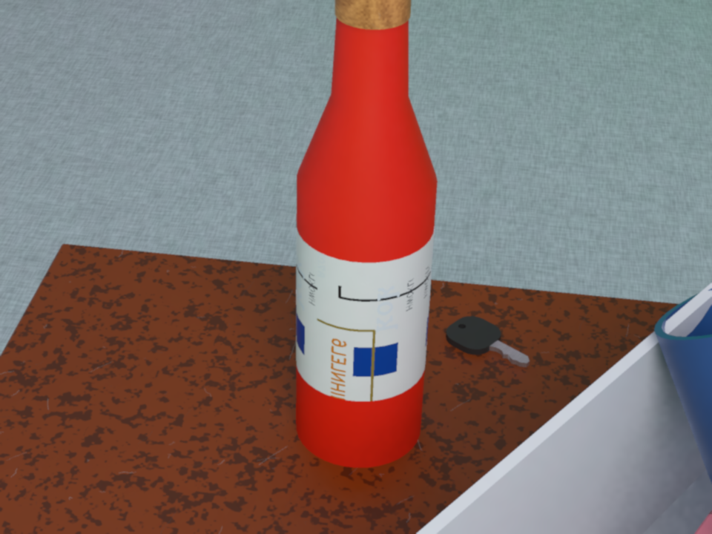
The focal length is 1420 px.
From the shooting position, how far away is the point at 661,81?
2.737 meters

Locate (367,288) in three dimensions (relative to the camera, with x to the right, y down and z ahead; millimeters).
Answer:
(5, 9, 600)

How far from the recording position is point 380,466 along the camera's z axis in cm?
65.9

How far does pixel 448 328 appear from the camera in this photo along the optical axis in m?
0.742

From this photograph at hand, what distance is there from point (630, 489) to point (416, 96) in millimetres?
2112

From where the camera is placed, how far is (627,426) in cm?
55.4

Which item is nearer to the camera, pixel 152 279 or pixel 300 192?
pixel 300 192

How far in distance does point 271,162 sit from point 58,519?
1.845 m

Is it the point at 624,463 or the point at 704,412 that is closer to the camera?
the point at 704,412

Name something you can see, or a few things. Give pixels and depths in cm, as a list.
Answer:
- key [481, 340]: 73.4 cm

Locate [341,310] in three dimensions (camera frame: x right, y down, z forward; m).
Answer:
(-0.006, 0.019, 0.608)

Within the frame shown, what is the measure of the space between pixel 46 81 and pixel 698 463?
219.9cm

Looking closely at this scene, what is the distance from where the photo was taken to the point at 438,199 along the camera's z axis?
2.358 meters

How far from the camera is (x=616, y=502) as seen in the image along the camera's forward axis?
1.903 feet

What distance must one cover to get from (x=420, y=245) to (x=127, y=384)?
18.7cm

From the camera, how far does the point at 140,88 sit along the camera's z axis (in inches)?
104.62

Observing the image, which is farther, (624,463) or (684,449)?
(684,449)

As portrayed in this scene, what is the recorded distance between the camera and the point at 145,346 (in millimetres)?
728
